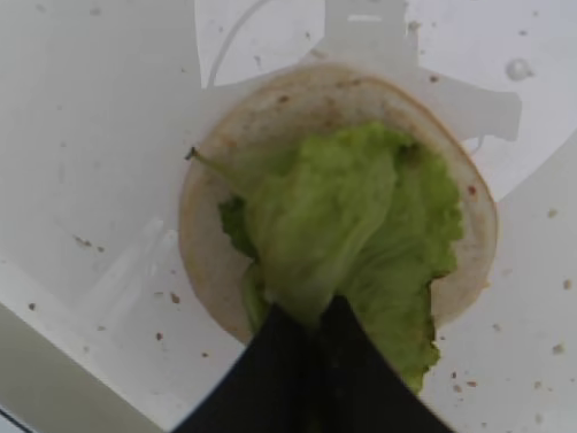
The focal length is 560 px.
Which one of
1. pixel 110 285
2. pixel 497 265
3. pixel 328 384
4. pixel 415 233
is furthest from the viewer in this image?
pixel 110 285

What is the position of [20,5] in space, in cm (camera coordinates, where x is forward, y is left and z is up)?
(15.5, 7.3, 5.8)

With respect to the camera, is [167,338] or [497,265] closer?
[497,265]

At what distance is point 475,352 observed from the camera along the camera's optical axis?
0.18m

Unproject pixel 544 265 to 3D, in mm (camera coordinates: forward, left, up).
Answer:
(169, -77, -15)

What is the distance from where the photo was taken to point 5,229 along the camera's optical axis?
18.6 centimetres

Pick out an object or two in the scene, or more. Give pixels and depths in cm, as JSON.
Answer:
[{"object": "ruffled light-green lettuce leaf", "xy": [338, 218], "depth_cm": 11.4}]

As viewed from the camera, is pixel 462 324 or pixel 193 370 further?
pixel 193 370

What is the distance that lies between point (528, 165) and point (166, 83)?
105 mm

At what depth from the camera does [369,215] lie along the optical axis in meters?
0.12

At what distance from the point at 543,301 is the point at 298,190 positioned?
0.10 meters

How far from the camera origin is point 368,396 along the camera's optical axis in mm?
80

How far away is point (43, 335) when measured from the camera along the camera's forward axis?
0.20 m

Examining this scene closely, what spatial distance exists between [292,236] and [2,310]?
0.438ft

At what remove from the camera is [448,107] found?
15.2 centimetres

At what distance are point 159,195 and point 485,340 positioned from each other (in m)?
0.11

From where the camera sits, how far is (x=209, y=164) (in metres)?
0.15

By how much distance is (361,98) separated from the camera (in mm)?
144
